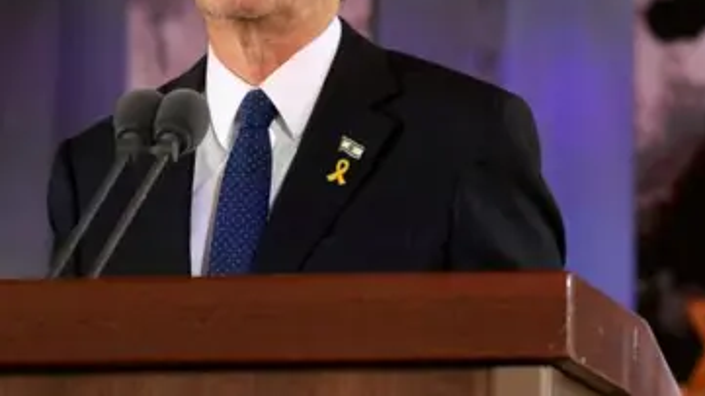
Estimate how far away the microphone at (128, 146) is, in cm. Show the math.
Opposite edges: (137, 89), (59, 276)
Actual span across the view ~ 17.6 cm
Span in pixels = sqrt((137 - 59)**2 + (276 - 89)**2) = 203 px
Focal length ~ 7490 px
Distance from the camera = focal length * actual span / span in pixels = 7490 * 17.6 / 203 = 649.4 cm
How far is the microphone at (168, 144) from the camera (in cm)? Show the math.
Opposite edges: (177, 89), (97, 277)
Actual span across the view ~ 17.7 cm
Span in pixels = sqrt((177 - 97)**2 + (277 - 89)**2) = 204 px
Distance from the camera = focal length * actual span / span in pixels = 7490 * 17.7 / 204 = 649.9 cm
